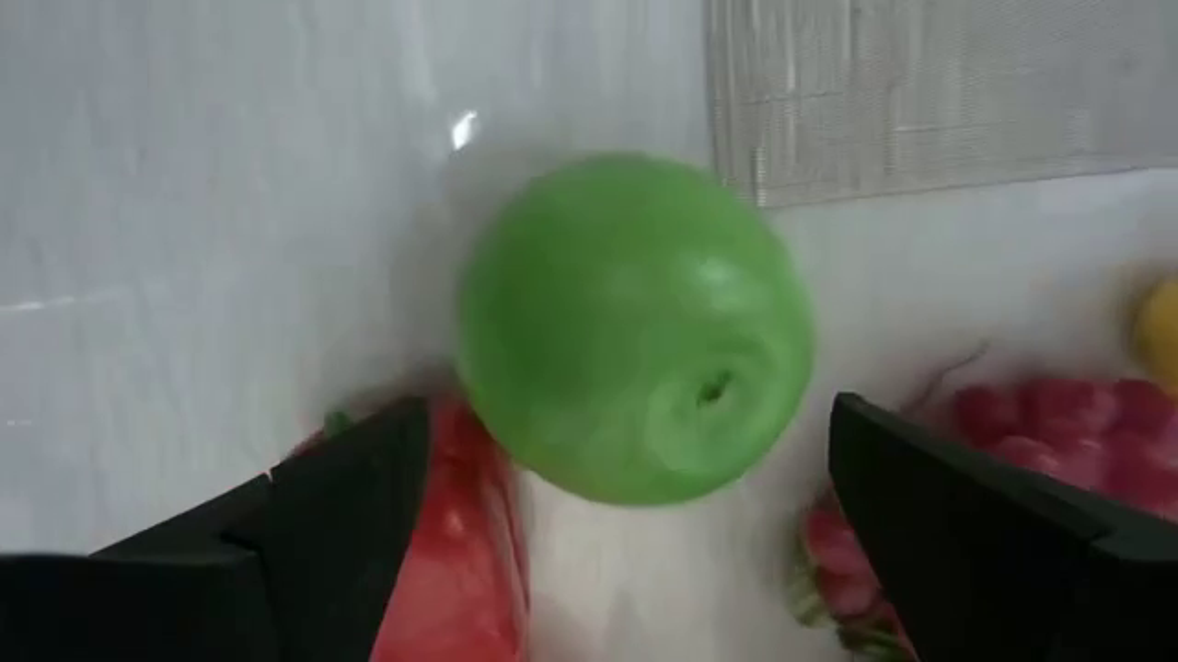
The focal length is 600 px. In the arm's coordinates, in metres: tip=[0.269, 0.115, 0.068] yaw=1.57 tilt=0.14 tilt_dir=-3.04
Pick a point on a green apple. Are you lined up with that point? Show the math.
Green apple: at (635, 328)
Where the gripper would land: (641, 426)
Error right in the picture ≈ -0.002 m
Error up in the picture ≈ 0.019 m
Picture right, in the arm's axes = (cos(yaw), sin(yaw)) = (cos(1.57), sin(1.57)) = (0.001, 1.000)
Picture up, in the arm's axes = (-sin(yaw), cos(yaw)) = (-1.000, 0.001)
Move = error right × picture right + error up × picture up = -0.002 × (0.001, 1.000) + 0.019 × (-1.000, 0.001) = (-0.019, -0.002) m
Target = tip + move = (0.269, 0.115) + (-0.019, -0.002) = (0.250, 0.113) m
Distance to move = √((-0.019)² + (-0.002)²) = 0.019 m
Lined up (within 0.02 m)? 0.019 < 0.02, so yes
